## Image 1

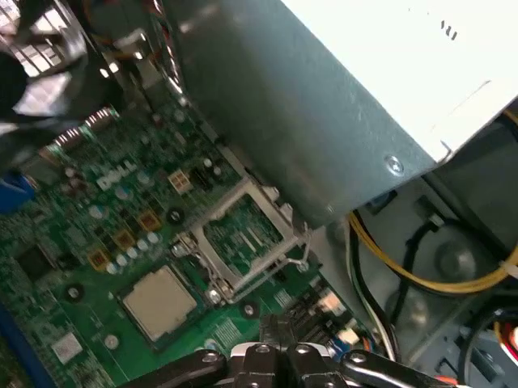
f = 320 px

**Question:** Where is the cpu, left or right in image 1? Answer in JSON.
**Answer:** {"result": "left"}

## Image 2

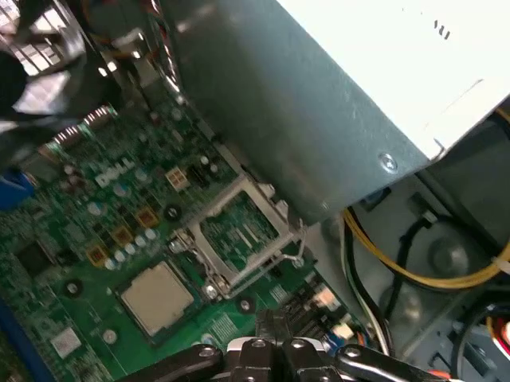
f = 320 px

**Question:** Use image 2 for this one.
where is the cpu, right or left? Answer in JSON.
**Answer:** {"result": "left"}

